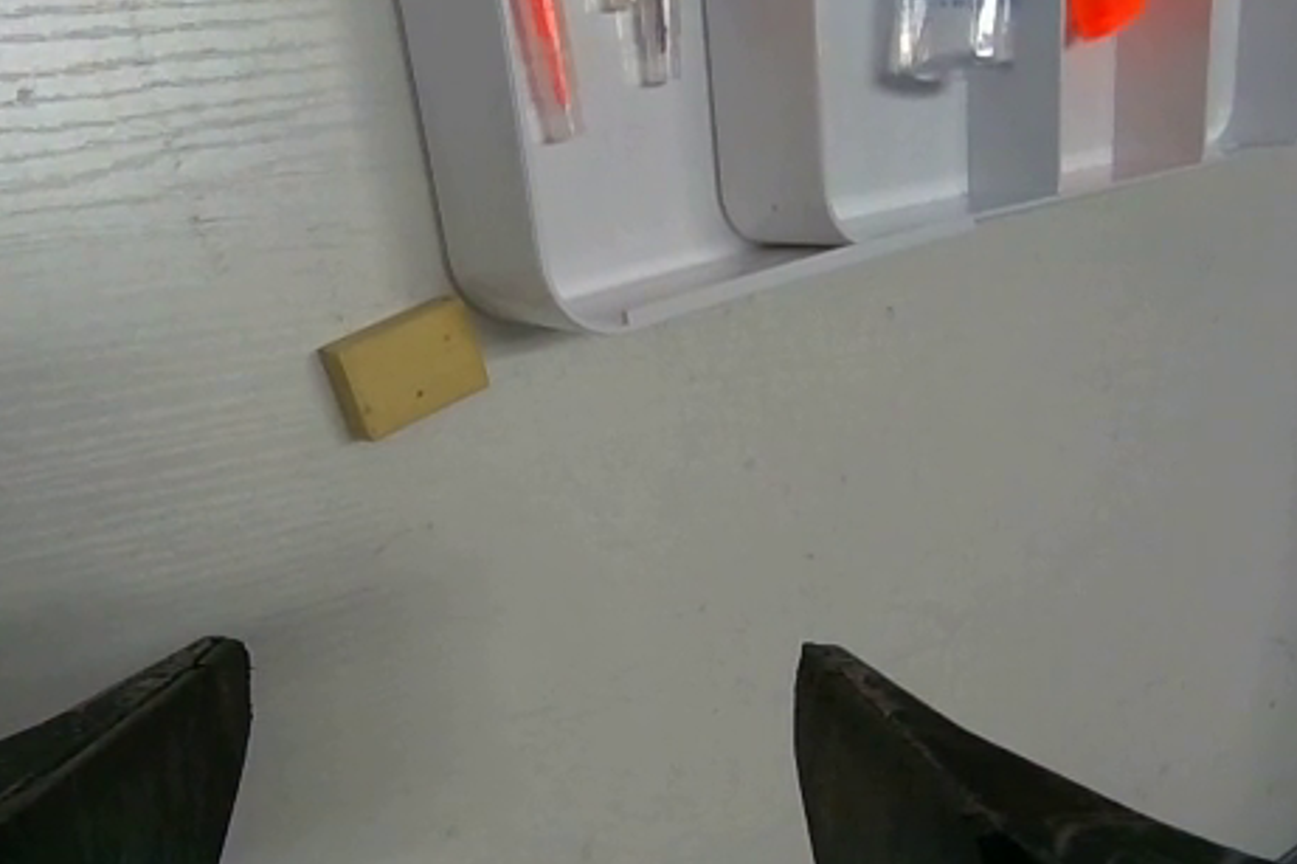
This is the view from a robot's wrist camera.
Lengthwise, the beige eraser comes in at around 0.034 m.
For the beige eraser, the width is 0.022 m.
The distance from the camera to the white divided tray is 0.268 m.
